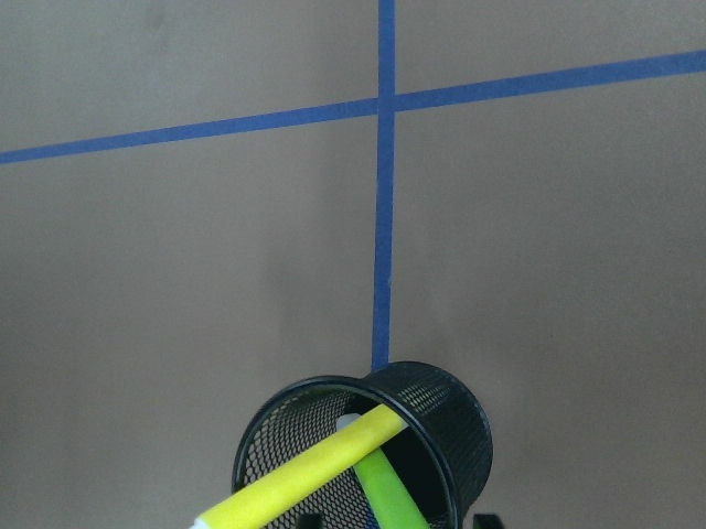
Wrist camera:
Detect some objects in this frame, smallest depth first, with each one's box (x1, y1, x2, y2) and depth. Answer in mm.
yellow highlighter: [192, 404, 406, 529]; 180 mm
green highlighter: [336, 414, 429, 529]; 197 mm

